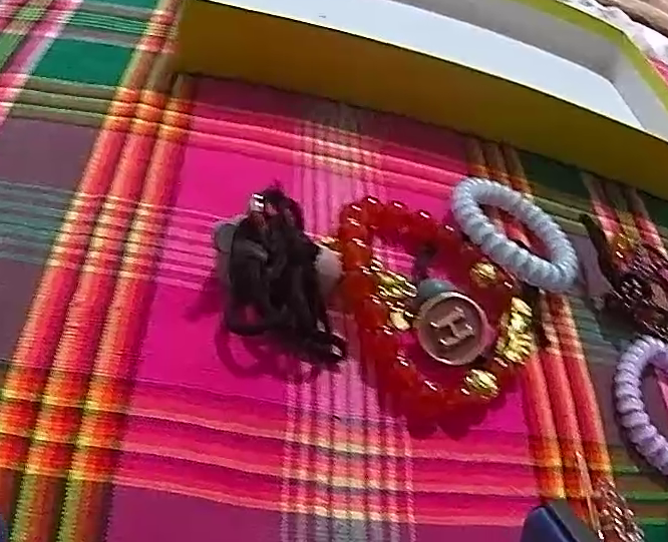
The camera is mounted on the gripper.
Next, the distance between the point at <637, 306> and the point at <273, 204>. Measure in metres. Approx. 0.144 m.
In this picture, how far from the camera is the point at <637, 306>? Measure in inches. Approx. 8.5 in.
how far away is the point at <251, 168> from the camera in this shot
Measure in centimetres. Approx. 20.8 cm.
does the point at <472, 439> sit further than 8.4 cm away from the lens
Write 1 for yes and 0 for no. 1
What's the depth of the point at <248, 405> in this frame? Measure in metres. Approx. 0.149 m.
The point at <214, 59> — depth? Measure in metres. Approx. 0.233 m.
